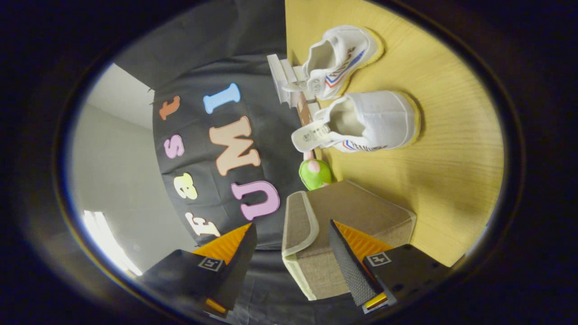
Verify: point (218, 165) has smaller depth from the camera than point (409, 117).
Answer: Nope
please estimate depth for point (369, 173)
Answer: 25.6 cm
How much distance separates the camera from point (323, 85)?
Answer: 21.6 cm
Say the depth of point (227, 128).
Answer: 93.7 cm
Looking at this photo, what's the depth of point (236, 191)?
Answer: 100.4 cm
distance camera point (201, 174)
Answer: 100.2 cm
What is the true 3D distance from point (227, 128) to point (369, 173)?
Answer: 96.2 cm
